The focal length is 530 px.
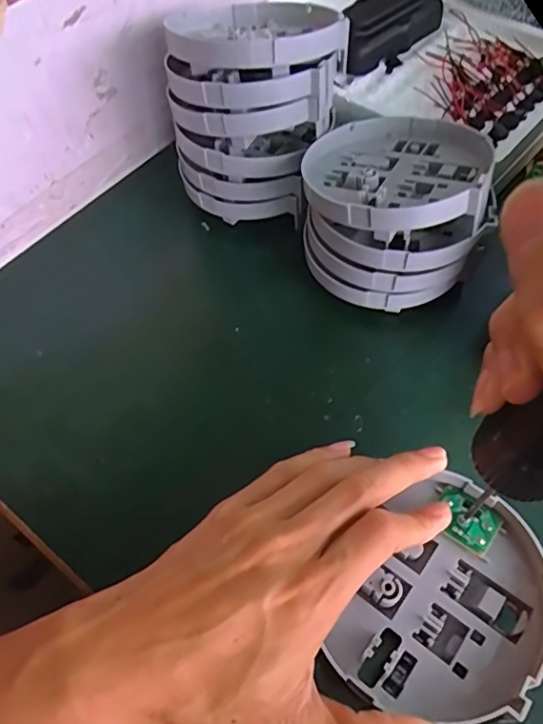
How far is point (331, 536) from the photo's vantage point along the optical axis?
221 millimetres

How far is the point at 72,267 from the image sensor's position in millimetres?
399

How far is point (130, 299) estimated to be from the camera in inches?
17.25

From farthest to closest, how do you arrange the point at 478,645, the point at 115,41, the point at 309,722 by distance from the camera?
the point at 115,41 → the point at 478,645 → the point at 309,722

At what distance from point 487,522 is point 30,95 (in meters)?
0.35

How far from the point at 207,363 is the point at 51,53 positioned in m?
0.27

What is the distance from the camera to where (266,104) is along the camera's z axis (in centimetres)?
31.1

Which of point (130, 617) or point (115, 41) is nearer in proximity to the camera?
point (130, 617)

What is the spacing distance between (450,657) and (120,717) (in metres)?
0.14

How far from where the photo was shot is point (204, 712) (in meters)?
0.20

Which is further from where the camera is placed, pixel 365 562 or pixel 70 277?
pixel 70 277

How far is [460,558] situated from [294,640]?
0.299 ft

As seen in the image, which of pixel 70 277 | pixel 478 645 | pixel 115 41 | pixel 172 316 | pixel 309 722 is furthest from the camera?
pixel 172 316

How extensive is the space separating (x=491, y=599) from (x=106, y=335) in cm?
34.3

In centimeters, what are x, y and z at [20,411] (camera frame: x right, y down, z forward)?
(-20.1, 4.0, 42.8)

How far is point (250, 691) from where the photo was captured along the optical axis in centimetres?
19.8

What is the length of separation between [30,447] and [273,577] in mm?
309

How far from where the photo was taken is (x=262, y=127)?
321 mm

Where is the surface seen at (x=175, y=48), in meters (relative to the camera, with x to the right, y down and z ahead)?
(-0.055, -0.181, 0.314)

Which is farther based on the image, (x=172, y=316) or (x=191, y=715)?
(x=172, y=316)

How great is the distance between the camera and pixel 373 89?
1.301 ft

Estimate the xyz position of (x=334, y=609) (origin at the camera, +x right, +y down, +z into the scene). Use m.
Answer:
(0.025, 0.097, 0.207)

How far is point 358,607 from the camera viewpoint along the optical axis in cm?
23.4
